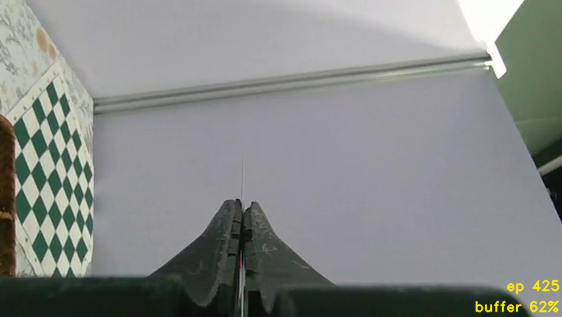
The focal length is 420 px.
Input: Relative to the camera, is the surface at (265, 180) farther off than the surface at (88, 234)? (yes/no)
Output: Yes
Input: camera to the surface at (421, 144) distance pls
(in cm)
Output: ~95.4 cm
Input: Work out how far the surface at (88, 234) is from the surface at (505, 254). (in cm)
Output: ~81.8 cm
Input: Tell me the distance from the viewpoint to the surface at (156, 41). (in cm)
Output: ~78.6 cm
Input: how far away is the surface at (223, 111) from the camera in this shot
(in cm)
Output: ~95.6 cm
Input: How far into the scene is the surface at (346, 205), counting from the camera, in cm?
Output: ~88.9 cm
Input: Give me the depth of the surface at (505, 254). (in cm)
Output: ~86.9 cm
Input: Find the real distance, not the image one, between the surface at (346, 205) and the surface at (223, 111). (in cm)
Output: ~34.6 cm
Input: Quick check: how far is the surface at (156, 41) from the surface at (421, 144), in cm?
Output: ~60.3 cm
